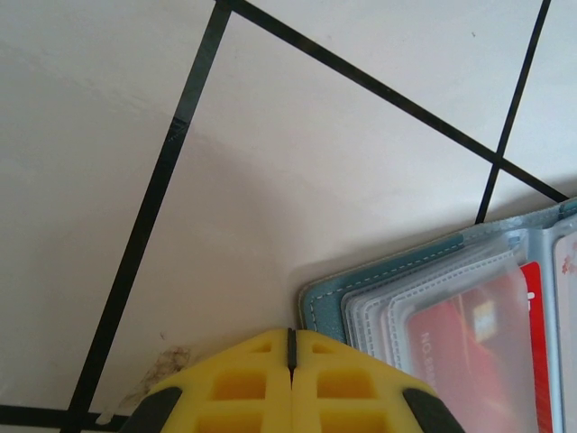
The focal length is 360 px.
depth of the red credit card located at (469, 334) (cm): 10.1
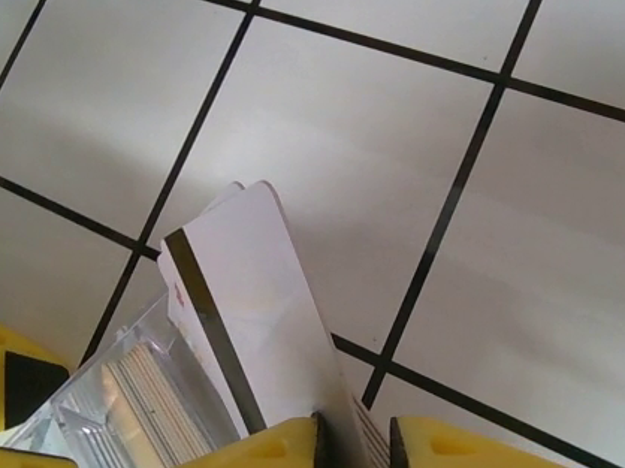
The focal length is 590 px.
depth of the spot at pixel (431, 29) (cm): 20.2
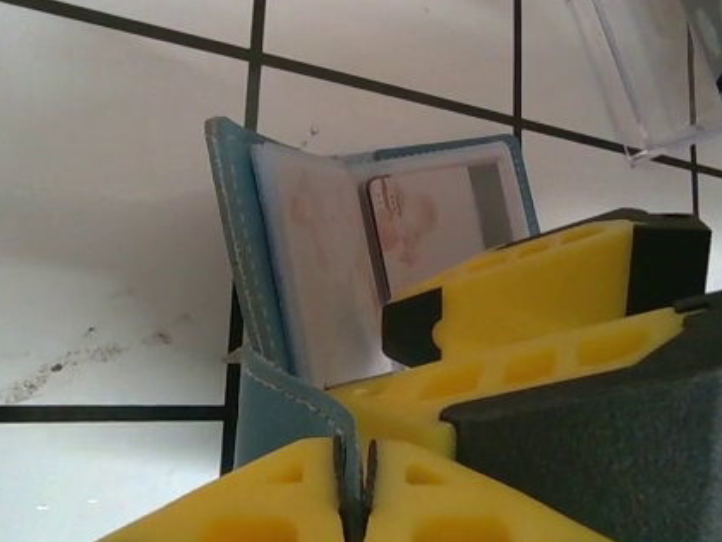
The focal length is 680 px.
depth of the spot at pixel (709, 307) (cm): 9.9
